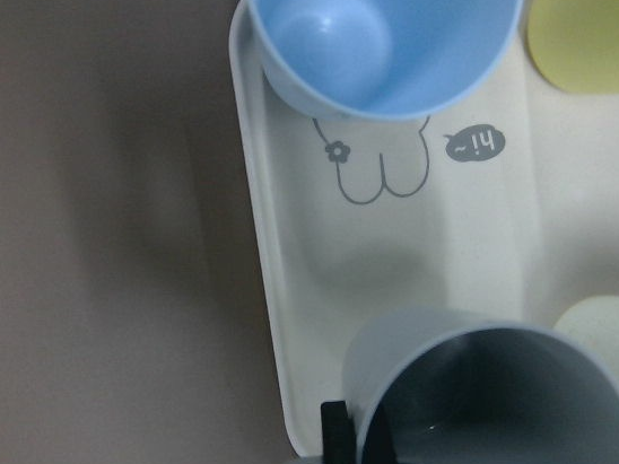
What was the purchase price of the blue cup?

The price of the blue cup cannot be determined from the photo.

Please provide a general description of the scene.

A white tray bearing a simple grey line drawing and a small speech bubble rests on a brownish-grey surface. A blue cup stands near the top of the view, a greyish cup is at the lower right beside the dark tips of a gripper, and parts of a yellowish item and a pale item are visible at the right edge.

how far away is the cup at (x=499, y=414) from the camera in this shot
(Unit: centimetres) Use a full sentence.

The range from the camera to the cup at (x=499, y=414) is 20.4cm.

What's the depth to the tray at (x=285, y=313)? (Unit: centimetres) Use a full sentence.

Looking through the camera, the tray at (x=285, y=313) is about 22.9cm away.

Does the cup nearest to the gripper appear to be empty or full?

It appears to be empty.

Which is the more distant of the spot at pixel (x=337, y=454) and the spot at pixel (x=31, y=297)? Use a full sentence.

Comparing how far the spot at pixel (x=337, y=454) and the spot at pixel (x=31, y=297) are from the camera, the farther is the spot at pixel (x=31, y=297).

